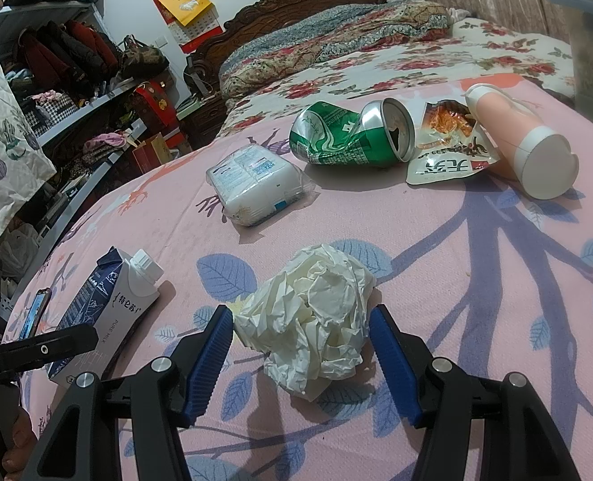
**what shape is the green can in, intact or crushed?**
crushed and dented

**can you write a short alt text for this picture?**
a gripper reaches toward rubbish scattered on a pink cloth with a leafy branch pattern.

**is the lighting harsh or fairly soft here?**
fairly soft indoor light

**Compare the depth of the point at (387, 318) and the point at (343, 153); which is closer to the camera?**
point at (387, 318)

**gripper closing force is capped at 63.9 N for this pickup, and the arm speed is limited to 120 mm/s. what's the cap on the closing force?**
the closing force is capped at 63.9 N.

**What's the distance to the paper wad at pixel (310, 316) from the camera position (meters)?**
0.108

